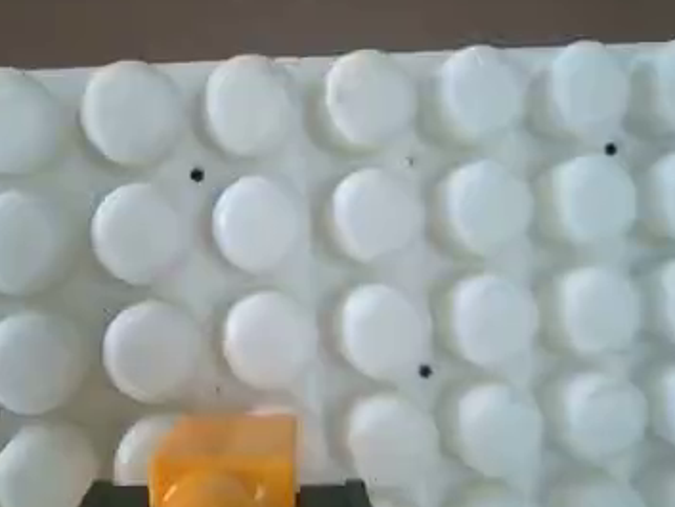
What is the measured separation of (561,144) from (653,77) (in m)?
0.032

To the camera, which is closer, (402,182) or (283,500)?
(283,500)

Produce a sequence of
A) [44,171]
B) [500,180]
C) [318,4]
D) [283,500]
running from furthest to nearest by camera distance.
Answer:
[318,4] > [500,180] > [44,171] > [283,500]

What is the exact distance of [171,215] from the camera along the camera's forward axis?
0.192 metres

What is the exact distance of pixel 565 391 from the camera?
21.8 centimetres

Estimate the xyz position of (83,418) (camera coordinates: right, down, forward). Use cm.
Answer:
(-6.9, 4.5, 19.3)

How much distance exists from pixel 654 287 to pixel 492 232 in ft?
0.176

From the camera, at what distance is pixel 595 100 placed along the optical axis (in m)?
0.215

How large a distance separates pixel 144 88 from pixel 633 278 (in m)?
0.150

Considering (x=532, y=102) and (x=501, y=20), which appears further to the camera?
(x=501, y=20)

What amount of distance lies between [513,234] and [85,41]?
137 millimetres

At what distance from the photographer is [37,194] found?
0.187m

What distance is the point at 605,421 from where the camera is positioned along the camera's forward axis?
0.217 meters

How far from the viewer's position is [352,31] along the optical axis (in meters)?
0.235

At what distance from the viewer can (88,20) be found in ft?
0.711

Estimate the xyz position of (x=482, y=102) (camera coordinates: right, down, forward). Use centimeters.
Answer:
(3.9, -4.1, 20.8)

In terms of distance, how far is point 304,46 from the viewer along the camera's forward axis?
0.231 metres

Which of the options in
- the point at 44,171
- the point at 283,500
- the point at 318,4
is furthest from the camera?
the point at 318,4

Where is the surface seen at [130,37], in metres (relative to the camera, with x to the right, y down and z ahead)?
(-0.062, -0.065, 0.219)

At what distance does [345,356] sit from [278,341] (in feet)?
0.063

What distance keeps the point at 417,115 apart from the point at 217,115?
0.184ft

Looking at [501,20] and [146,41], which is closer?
[146,41]

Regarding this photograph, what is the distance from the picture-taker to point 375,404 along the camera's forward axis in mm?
205
